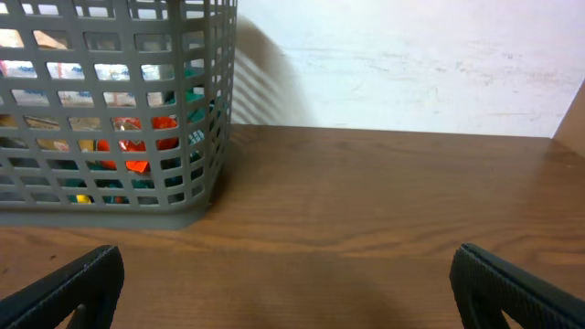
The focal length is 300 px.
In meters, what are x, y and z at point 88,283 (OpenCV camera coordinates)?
(-0.053, 0.032, 0.077)

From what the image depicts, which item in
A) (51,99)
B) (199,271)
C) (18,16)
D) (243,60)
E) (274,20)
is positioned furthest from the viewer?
(243,60)

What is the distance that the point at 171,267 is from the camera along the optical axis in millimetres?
304

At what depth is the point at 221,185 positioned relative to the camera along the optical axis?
433mm

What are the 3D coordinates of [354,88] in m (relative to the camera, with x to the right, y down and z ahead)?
(0.128, -0.148, 0.588)

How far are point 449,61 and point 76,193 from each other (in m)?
0.620

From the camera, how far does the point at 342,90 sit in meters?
0.591

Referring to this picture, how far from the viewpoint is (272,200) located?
1.337ft

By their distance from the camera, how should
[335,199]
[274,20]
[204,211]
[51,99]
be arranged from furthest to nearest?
1. [274,20]
2. [335,199]
3. [204,211]
4. [51,99]

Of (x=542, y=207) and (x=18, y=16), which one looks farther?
(x=542, y=207)

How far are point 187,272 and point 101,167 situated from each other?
134 millimetres

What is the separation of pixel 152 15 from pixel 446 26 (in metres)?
0.501

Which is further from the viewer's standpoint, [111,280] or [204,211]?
[204,211]

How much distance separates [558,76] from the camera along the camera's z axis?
0.564 meters

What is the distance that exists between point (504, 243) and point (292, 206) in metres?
0.260

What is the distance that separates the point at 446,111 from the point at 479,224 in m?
0.303

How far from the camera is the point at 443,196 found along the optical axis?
0.430 m

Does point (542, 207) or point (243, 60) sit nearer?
point (542, 207)

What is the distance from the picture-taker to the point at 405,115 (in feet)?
2.019

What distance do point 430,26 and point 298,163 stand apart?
342mm

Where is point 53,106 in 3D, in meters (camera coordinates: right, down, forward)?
(-0.196, -0.047, 0.243)

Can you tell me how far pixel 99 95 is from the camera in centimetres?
23.9

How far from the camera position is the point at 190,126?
0.278 metres
